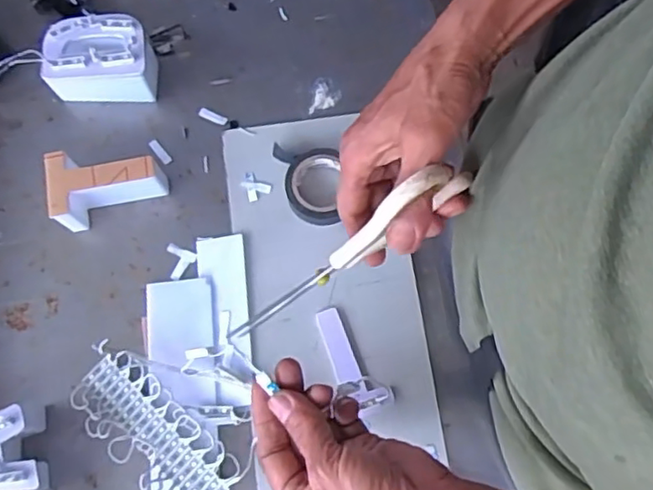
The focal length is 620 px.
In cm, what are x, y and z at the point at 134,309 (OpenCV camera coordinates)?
(-15.1, 5.1, 48.8)

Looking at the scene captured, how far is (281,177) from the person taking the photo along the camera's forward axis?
507 mm

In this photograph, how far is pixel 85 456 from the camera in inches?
18.21

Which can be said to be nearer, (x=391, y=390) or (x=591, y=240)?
(x=591, y=240)

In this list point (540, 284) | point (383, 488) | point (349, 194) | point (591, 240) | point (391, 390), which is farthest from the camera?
point (391, 390)

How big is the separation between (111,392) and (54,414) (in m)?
0.049

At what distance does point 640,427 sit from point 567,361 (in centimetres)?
3.9

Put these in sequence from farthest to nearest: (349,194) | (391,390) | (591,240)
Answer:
1. (391,390)
2. (349,194)
3. (591,240)

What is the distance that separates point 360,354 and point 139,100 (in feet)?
0.948

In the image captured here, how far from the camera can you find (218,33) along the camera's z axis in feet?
1.814

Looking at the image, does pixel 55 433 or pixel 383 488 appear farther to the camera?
pixel 55 433

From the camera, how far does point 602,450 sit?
28.1cm

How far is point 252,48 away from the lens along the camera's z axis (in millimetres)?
549

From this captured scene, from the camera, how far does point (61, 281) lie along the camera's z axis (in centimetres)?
49.5

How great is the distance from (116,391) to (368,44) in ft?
1.180

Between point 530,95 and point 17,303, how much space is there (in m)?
0.408

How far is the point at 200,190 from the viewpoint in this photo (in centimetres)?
51.1

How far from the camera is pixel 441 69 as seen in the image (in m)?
0.340

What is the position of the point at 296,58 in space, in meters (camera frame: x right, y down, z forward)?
(-0.027, -0.165, 0.547)

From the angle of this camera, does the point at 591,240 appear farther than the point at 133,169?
No

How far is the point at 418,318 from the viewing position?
1.574 feet

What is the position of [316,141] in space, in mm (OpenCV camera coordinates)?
(-8, -86, 515)

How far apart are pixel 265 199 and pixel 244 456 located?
19.9 cm
